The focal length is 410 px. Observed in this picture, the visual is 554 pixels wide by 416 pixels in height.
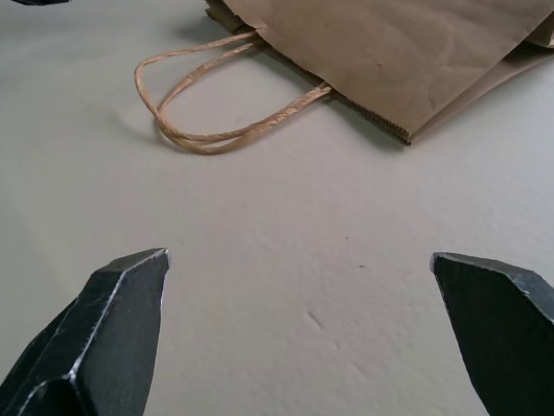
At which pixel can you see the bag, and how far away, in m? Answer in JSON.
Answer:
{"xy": [411, 39], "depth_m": 0.246}

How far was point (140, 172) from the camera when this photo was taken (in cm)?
21.1

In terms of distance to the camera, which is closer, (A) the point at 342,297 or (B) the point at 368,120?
(A) the point at 342,297

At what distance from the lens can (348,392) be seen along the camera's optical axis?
13.8cm

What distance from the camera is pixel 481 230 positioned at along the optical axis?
0.181 metres

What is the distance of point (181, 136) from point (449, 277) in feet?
0.557

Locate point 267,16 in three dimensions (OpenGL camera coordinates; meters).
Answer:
(-0.007, 0.132, -0.284)

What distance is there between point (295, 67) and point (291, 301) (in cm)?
17.1

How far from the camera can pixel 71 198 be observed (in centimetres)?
20.0

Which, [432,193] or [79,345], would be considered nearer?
[79,345]

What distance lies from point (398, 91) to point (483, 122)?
0.049 metres

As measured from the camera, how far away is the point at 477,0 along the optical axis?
249 mm

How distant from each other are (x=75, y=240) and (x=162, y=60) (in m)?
0.151

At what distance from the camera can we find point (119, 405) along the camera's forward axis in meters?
0.068

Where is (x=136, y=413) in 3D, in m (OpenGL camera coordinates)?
(-0.026, -0.038, -0.074)

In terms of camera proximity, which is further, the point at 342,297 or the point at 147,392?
the point at 342,297

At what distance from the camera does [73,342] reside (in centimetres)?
6.1

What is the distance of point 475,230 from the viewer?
18.1 centimetres
